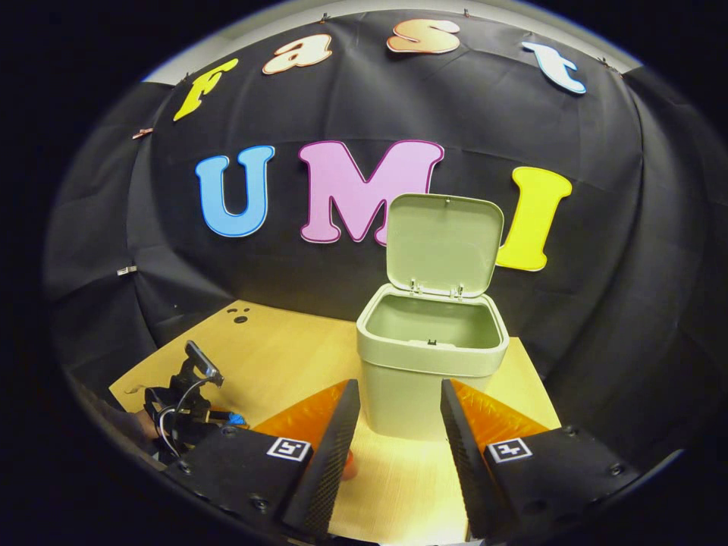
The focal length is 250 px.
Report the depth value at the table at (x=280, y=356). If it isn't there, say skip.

60.3 cm

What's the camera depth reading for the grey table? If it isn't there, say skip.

skip

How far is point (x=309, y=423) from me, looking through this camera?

9.1 cm

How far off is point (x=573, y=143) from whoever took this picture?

34.5 cm

